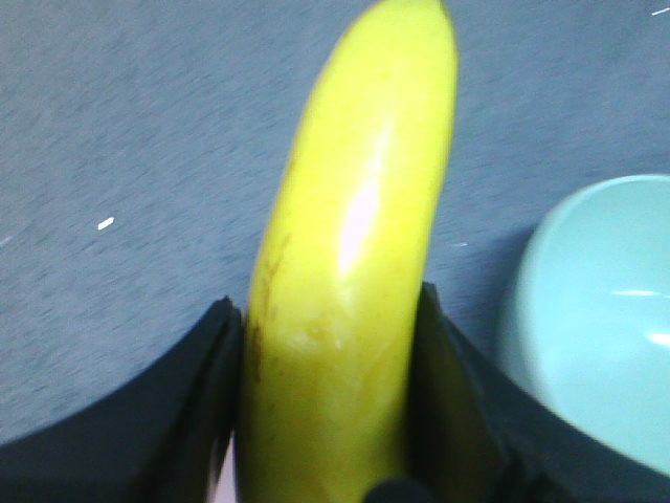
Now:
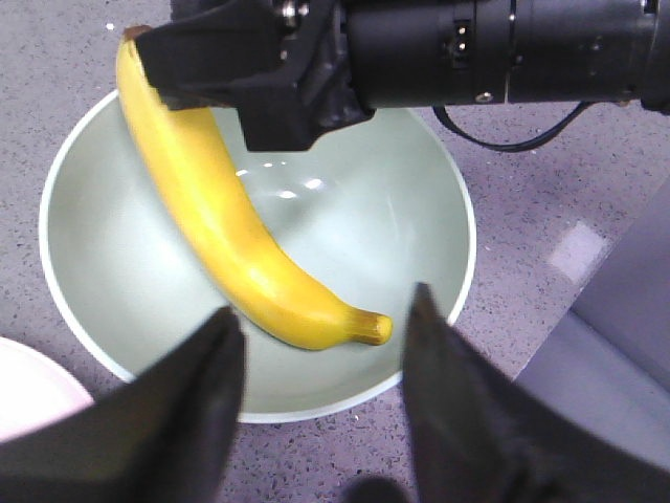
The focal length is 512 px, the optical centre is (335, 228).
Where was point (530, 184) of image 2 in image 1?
out of view
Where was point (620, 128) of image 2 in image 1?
out of view
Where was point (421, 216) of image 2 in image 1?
out of view
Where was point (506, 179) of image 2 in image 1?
out of view
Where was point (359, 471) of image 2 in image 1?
out of view
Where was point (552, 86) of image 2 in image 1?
moved
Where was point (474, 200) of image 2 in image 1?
out of view
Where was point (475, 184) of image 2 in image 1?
out of view
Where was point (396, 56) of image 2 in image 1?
out of view
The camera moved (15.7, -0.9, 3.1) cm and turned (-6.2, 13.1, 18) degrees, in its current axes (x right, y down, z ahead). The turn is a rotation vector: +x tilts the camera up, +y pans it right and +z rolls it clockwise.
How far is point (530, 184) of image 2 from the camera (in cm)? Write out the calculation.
In image 1: out of view, so can't triangulate
Depth by eye: about 39.9 cm
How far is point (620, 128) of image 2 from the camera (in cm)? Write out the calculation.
In image 1: out of view, so can't triangulate
Depth by eye: about 44.8 cm
